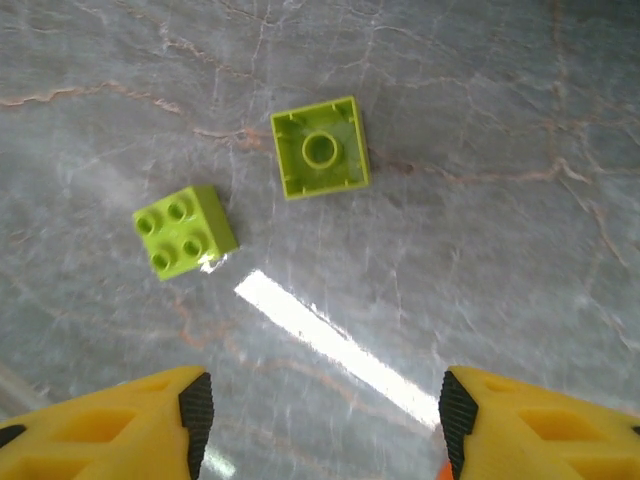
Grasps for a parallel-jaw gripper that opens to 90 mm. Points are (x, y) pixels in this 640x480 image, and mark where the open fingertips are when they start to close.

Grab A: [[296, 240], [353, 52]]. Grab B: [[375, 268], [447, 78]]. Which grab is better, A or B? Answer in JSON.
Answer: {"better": "A", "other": "misses"}

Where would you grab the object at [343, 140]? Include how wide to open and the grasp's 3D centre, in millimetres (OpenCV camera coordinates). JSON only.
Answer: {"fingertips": [[265, 164], [396, 139]], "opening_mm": 54, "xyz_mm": [2, -34, 157]}

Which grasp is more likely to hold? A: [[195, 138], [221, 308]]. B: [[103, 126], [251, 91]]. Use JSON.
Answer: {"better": "A", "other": "misses"}

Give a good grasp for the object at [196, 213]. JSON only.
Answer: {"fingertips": [[125, 243], [268, 211]]}

